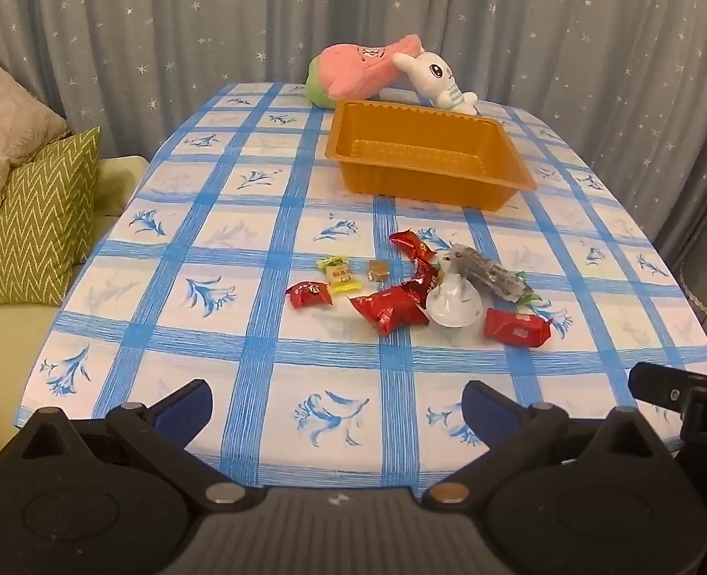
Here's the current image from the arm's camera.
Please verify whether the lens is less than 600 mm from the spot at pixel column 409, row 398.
Yep
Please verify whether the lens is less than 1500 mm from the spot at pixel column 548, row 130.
Yep
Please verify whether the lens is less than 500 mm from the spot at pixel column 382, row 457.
Yep
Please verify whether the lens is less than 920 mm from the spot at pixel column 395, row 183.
Yep
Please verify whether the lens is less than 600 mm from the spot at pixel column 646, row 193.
Nope
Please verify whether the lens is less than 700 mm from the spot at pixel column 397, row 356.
Yep
